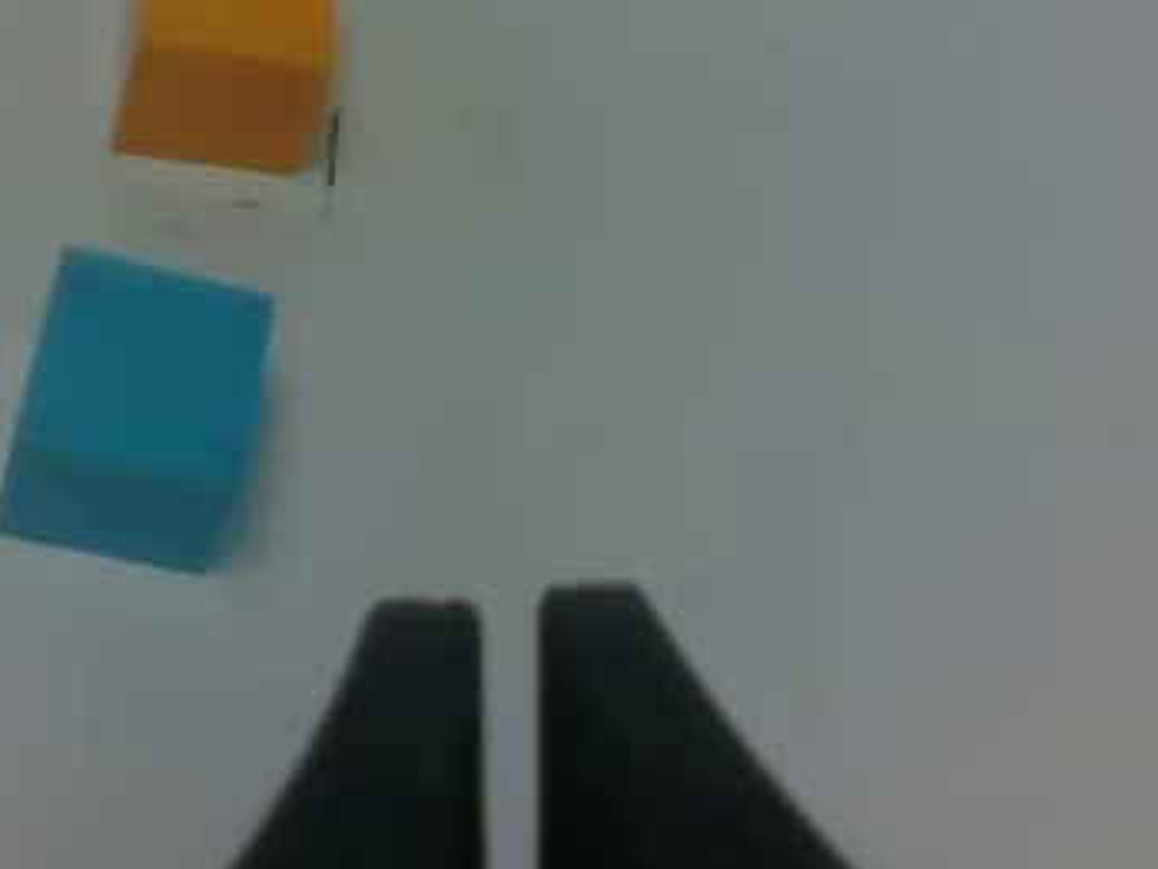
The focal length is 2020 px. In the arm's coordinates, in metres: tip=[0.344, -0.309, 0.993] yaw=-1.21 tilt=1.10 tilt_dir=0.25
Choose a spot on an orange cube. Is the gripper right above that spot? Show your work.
Orange cube: at (230, 21)
Going straight down, the gripper lands: below the image
Gap right in the image ≈ 0.008 m
Gap up in the image ≈ 0.233 m
Image right, in the arm's axes = (cos(yaw), sin(yaw)) = (cos(-1.21), sin(-1.21)) = (0.353, -0.936)
Image up, in the arm's axes = (-sin(yaw), cos(yaw)) = (0.936, 0.353)
Move = gap right × image right + gap up × image up = 0.008 × (0.353, -0.936) + 0.233 × (0.936, 0.353) = (0.221, 0.075) m
New position = tip + move = (0.344, -0.309) + (0.221, 0.075) = (0.565, -0.234) m
Length of the move = √(0.221² + 0.075²) = 0.233 m
Lined up (within 0.02 m)? 0.233 ≥ 0.02, so no
